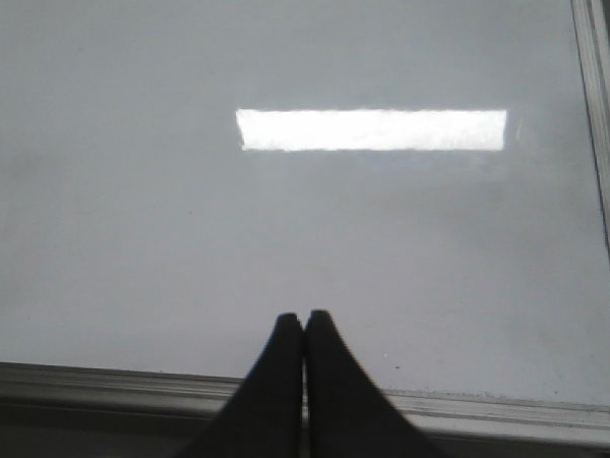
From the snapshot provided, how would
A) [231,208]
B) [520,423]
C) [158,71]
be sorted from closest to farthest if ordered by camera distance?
[520,423] → [231,208] → [158,71]

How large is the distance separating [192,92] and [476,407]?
9.88 inches

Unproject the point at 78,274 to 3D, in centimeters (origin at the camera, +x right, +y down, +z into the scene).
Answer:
(-13.2, 2.6, 29.3)

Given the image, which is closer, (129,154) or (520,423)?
(520,423)

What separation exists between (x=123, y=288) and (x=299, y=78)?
0.170 metres

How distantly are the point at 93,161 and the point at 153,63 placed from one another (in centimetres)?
7.8

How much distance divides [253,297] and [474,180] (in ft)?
0.483

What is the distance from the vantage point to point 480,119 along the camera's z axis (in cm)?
30.9

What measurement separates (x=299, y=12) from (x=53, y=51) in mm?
170

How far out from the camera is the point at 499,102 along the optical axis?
31.1 centimetres

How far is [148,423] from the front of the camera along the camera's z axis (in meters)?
0.272

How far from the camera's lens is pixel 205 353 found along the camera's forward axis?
27.6 centimetres

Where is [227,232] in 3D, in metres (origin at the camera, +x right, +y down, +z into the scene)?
(-0.046, 0.002, 0.296)

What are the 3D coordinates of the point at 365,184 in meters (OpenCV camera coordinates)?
(0.037, -0.027, 0.300)

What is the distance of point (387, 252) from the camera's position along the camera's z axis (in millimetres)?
287

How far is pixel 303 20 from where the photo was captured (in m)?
0.337

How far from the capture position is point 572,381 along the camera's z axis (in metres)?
0.261

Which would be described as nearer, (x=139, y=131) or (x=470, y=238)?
(x=470, y=238)

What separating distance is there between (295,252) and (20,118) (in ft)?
0.664

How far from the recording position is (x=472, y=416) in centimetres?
25.7

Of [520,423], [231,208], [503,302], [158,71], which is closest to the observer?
[520,423]

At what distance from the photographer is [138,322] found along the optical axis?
0.927ft

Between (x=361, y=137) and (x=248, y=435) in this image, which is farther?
(x=361, y=137)
